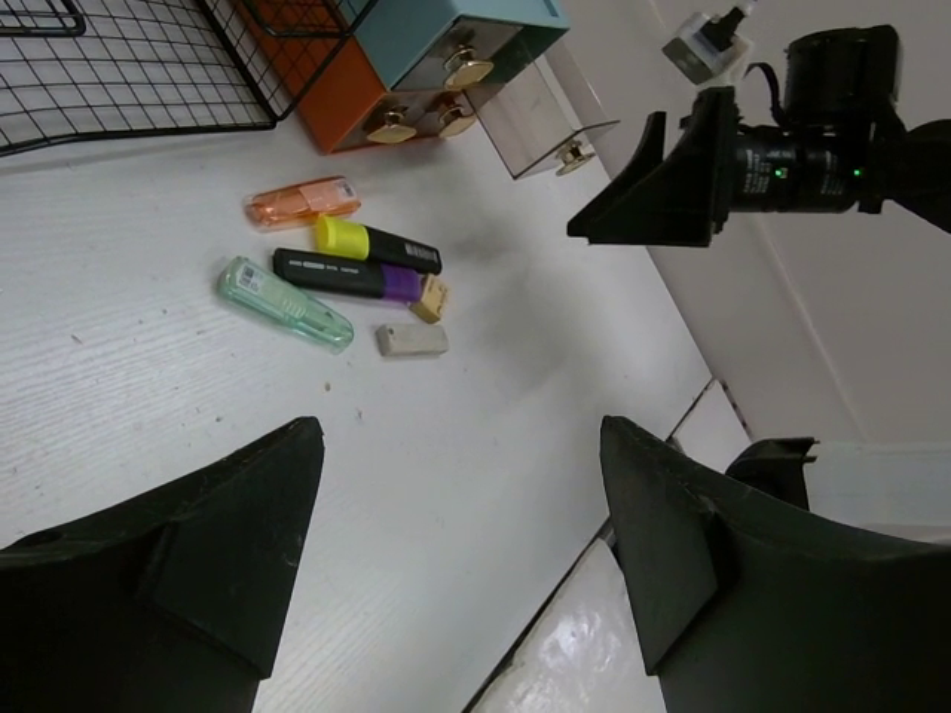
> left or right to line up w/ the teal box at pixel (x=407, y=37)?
Left
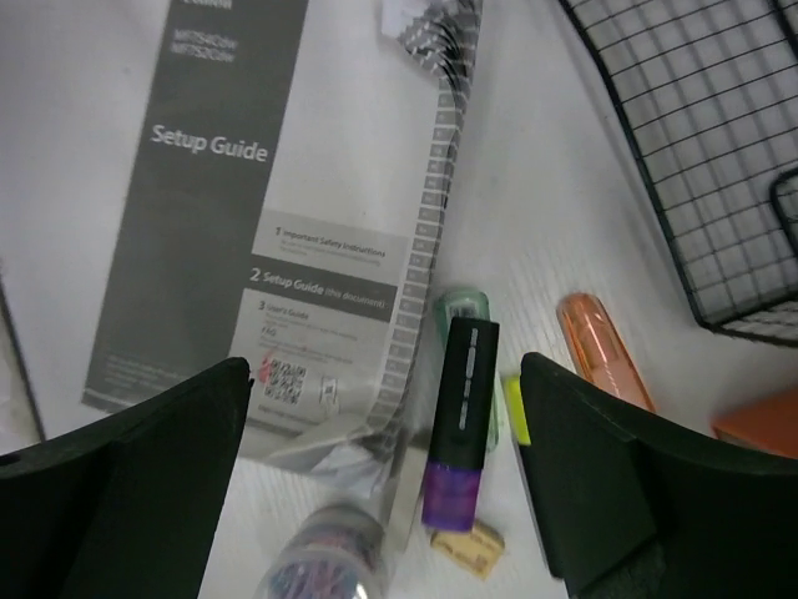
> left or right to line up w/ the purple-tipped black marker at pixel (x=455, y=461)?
Right
